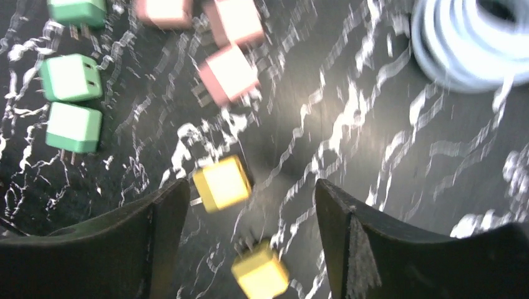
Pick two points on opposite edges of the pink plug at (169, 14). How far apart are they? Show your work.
Physical size ~ 5.0 cm
Edges: (136, 14), (191, 14)
Size in pixels = 191 - 136 = 55 px
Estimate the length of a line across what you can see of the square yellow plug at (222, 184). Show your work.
Physical size ~ 4.2 cm
Edges: (214, 164), (231, 204)
Size in pixels = sqrt((231 - 214)**2 + (204 - 164)**2) = 43 px
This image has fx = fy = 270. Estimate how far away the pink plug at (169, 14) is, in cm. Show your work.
Depth = focal length * physical size / size in pixels = 270 * 5.0 / 55 = 24.5 cm
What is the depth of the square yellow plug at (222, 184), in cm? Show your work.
Depth = focal length * physical size / size in pixels = 270 * 4.2 / 43 = 26.4 cm
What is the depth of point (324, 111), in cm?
26.5
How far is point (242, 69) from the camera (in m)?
0.245
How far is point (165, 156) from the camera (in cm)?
28.8
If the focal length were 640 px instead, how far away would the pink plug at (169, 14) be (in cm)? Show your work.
Depth = focal length * physical size / size in pixels = 640 * 5.0 / 55 = 58.2 cm
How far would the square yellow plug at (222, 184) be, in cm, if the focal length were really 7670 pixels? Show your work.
Depth = focal length * physical size / size in pixels = 7670 * 4.2 / 43 = 749.2 cm
